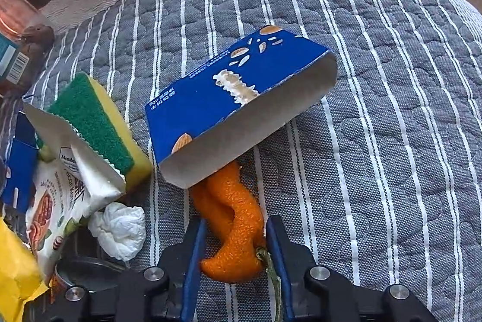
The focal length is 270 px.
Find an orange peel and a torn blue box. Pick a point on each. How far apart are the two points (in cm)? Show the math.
Orange peel: at (235, 233), depth ≈ 11.0 cm
Torn blue box: at (239, 106), depth ≈ 11.0 cm
Gap in the image plane ≈ 5.3 cm
Depth gap = 11.0 − 11.0 = 0.0 cm
Distance = √(gap in the image plane² + depth gap²) = √(5.3² + 0.0²) = 5.3 cm
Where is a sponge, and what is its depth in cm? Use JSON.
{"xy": [101, 123], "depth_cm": 13.8}
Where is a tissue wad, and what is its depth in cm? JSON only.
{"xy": [118, 228], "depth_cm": 13.4}
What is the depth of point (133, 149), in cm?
14.3
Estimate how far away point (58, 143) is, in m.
0.115
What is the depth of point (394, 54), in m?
0.143
